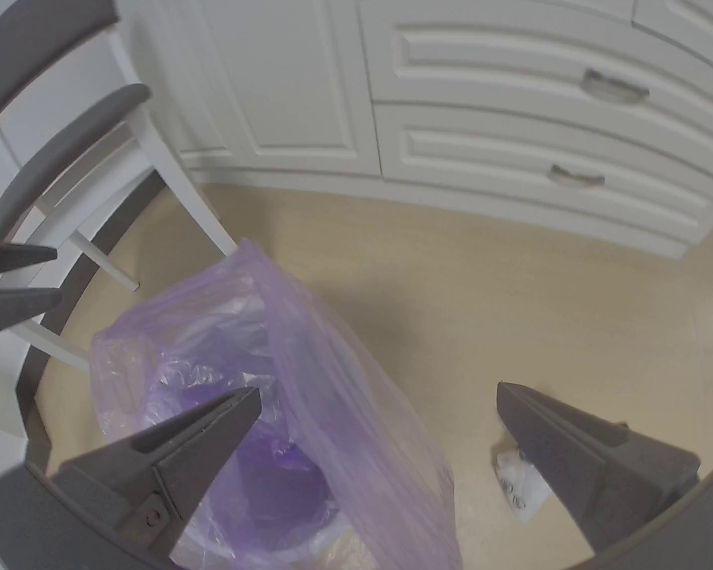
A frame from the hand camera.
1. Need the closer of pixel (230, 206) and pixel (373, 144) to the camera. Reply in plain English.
Going with pixel (373, 144).
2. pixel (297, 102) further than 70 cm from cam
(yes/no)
No.
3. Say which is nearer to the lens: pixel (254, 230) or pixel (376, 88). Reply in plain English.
Pixel (376, 88), it seems.
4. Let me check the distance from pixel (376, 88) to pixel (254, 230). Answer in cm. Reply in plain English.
Estimated: 47.2 cm.
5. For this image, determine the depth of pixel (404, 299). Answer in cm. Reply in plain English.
Estimated at 48.7 cm.
